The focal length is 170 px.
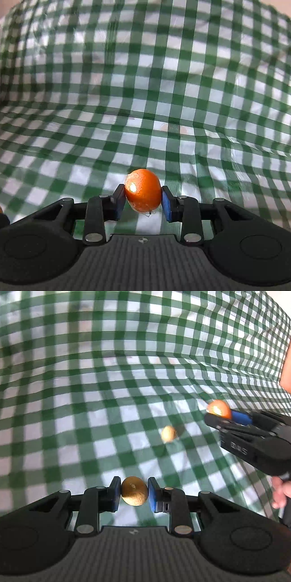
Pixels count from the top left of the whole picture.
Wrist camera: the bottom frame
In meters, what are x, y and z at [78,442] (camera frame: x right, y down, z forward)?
(-0.108, 0.010, 0.252)

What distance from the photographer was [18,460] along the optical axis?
0.204 metres

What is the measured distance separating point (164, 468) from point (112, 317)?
1.227 ft

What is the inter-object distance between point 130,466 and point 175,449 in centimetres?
8.9

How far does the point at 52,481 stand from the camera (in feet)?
0.681

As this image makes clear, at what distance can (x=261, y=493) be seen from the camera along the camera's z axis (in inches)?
11.26

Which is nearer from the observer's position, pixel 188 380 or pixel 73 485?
pixel 73 485

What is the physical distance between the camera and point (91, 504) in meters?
0.078

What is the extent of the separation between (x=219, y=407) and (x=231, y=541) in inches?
8.20

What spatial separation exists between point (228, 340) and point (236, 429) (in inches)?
19.76

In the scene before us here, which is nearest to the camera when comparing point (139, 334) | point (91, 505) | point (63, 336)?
point (91, 505)

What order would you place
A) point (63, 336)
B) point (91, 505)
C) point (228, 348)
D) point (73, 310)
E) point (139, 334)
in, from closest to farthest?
1. point (91, 505)
2. point (73, 310)
3. point (63, 336)
4. point (139, 334)
5. point (228, 348)

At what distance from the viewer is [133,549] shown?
4.9cm

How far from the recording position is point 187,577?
0.035m

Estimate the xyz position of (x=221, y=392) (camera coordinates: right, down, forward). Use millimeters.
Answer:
(217, -126, 428)

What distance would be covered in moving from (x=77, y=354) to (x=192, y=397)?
0.303 m

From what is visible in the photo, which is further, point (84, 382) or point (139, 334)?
point (139, 334)

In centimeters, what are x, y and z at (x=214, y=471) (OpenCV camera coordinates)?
(13.0, 6.4, 29.0)

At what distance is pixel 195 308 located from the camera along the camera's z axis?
0.372 metres

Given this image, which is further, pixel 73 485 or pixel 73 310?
pixel 73 310

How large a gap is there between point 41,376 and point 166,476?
33.3 centimetres

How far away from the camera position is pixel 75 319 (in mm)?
303

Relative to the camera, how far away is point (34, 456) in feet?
0.712
